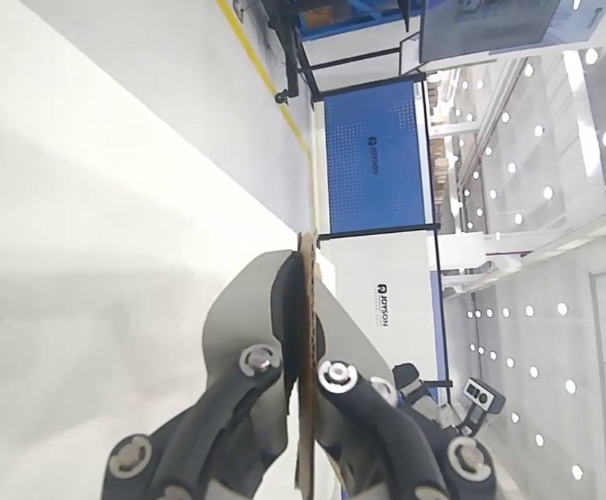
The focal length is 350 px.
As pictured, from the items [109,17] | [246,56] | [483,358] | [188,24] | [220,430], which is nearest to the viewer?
[220,430]

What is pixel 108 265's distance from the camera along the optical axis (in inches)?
7.87

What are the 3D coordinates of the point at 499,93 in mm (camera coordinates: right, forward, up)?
(2766, 5013, 2201)

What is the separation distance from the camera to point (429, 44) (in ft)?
7.901

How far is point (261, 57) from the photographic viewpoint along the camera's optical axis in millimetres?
2383

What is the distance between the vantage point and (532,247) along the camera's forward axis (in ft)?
15.941

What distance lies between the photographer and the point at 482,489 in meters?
0.061

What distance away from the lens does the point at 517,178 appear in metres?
5.445

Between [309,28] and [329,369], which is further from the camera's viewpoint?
[309,28]

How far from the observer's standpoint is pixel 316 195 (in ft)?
11.955

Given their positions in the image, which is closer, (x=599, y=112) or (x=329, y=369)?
(x=329, y=369)

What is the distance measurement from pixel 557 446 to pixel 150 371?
673.2 centimetres

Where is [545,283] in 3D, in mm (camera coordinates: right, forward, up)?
(3774, 5316, -512)

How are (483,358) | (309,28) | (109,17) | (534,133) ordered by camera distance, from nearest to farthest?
(109,17) → (309,28) → (534,133) → (483,358)

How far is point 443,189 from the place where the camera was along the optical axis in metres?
5.685

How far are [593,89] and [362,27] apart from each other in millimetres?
3299

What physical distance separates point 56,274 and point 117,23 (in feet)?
4.115

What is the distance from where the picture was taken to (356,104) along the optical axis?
373.9 centimetres

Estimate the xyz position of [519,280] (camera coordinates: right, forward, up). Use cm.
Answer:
(368.4, 583.6, -51.3)

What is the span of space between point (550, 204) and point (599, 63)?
1733mm

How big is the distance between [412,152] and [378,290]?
4.535 ft

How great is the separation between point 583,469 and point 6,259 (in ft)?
21.693

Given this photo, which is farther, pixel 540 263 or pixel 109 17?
pixel 540 263
